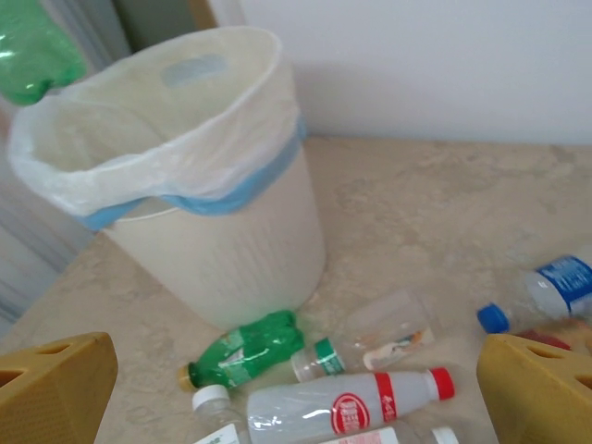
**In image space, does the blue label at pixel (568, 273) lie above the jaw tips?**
Yes

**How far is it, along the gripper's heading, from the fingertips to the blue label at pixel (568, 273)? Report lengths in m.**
0.237 meters

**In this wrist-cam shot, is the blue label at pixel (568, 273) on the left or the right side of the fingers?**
Right

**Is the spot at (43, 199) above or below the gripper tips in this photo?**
Above

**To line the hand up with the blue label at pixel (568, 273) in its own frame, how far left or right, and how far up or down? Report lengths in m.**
0.274 meters right, 0.140 meters down

